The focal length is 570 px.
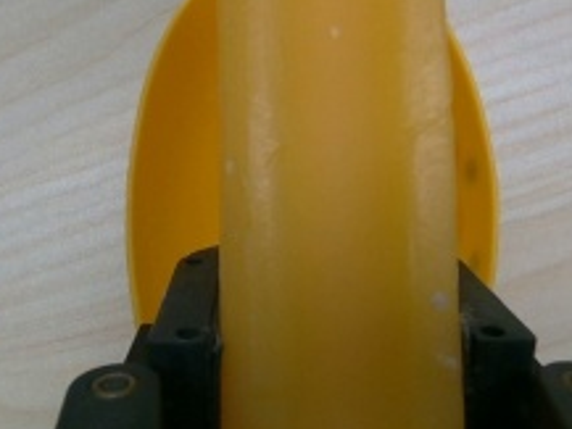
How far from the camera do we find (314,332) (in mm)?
72

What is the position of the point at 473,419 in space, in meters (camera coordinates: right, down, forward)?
(0.026, 0.028, 0.077)

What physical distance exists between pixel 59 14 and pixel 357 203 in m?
0.143

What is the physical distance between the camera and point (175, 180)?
121 millimetres

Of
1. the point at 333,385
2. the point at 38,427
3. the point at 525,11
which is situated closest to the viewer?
the point at 333,385

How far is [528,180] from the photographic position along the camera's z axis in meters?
0.180

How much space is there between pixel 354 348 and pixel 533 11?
0.158 m

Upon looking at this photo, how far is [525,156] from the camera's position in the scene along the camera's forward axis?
181 mm

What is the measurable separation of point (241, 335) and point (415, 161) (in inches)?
1.28

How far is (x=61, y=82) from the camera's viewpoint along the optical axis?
174 millimetres

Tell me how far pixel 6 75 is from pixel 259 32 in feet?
0.418

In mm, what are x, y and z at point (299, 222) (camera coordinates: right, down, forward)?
(2, 1, 74)

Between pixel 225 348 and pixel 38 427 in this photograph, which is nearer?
pixel 225 348

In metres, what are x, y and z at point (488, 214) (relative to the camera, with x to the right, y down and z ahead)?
(0.038, 0.000, 0.109)

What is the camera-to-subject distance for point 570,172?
0.593ft

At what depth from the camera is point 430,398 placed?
0.240 ft

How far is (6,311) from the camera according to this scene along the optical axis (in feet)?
0.536

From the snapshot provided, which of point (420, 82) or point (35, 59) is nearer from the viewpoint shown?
point (420, 82)

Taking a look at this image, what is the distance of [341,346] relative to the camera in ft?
0.237

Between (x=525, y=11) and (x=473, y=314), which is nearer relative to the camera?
(x=473, y=314)

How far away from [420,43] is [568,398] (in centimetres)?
4.8

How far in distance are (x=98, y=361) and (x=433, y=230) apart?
0.400ft

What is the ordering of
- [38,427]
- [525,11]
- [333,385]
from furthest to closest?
[525,11], [38,427], [333,385]
